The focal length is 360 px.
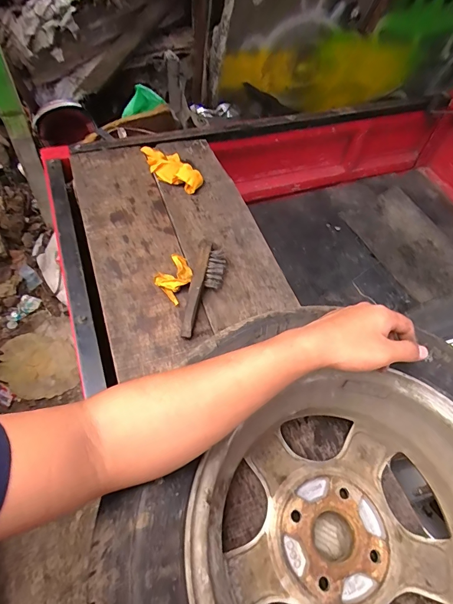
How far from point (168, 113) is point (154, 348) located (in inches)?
43.10

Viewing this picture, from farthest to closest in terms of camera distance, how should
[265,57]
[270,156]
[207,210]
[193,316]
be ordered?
[265,57] → [270,156] → [207,210] → [193,316]

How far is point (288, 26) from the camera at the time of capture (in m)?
1.46

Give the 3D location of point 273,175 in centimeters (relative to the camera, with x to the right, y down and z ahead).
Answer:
(16.7, -45.0, 127.6)

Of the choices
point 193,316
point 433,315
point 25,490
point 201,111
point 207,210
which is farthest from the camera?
point 201,111

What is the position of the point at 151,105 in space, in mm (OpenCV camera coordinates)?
(-287, -749, 1372)

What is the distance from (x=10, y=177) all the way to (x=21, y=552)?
1.42 meters

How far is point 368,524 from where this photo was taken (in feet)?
1.51

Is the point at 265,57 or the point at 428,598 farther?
the point at 265,57

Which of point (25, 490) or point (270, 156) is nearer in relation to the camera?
point (25, 490)

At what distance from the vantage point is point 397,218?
1.25 metres

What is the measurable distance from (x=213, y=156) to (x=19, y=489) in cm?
80.1

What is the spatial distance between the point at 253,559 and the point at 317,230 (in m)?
1.02

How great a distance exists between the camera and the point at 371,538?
17.29 inches

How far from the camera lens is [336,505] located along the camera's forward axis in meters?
0.45

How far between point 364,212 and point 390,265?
0.21 meters

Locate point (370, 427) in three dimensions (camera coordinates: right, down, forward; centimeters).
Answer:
(19.9, 17.5, 49.8)

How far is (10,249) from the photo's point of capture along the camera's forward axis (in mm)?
1567

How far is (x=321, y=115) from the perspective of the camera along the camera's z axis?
1125mm

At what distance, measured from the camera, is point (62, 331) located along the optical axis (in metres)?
1.54

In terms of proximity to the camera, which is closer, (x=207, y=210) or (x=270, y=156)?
(x=207, y=210)

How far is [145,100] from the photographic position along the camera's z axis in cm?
133.8

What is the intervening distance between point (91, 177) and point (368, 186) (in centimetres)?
101.1
